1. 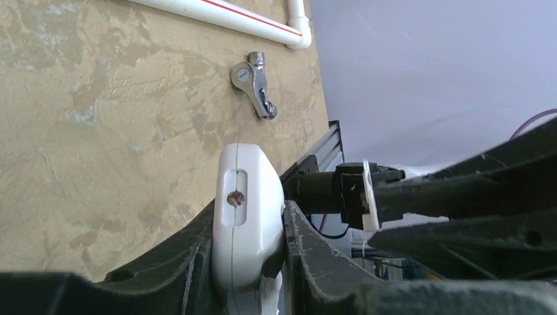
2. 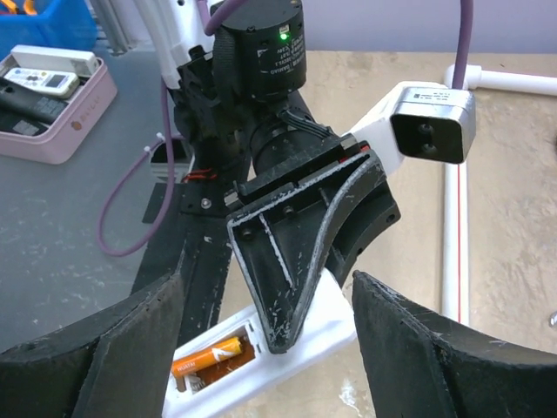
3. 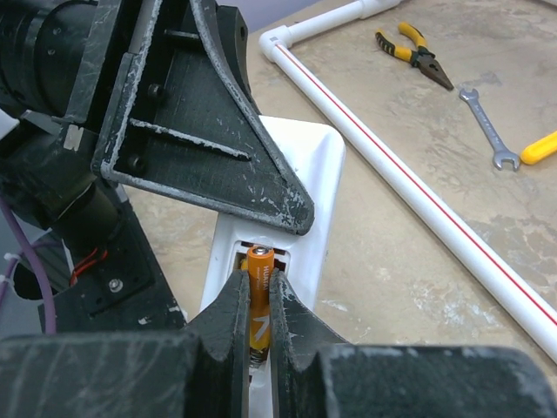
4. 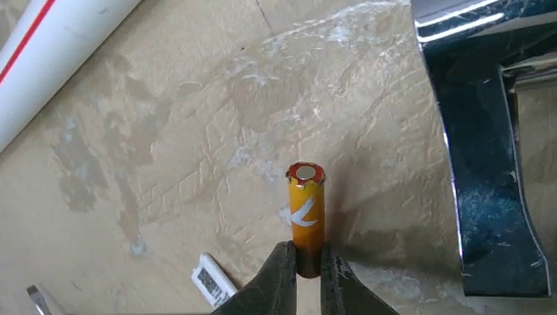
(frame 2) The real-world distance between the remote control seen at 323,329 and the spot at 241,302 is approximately 22.4 cm.
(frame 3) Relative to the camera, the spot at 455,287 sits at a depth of 31.9 cm.
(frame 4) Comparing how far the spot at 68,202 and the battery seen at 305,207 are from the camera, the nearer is the battery seen at 305,207.
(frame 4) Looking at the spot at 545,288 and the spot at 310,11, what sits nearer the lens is the spot at 545,288.
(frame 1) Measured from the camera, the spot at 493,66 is 65.0 cm away.
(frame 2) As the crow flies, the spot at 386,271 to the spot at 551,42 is 51.5 cm.
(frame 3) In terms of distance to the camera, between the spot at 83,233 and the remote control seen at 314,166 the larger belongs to the spot at 83,233.
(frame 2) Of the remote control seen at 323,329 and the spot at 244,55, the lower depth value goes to the remote control seen at 323,329.
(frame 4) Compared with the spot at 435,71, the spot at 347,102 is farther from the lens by 4.8 cm.
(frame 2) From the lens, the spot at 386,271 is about 42.5 cm away.
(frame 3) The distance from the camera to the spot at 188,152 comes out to 15.1 cm.
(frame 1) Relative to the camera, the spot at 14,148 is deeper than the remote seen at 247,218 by 8.5 cm.
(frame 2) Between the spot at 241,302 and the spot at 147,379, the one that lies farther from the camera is the spot at 241,302.
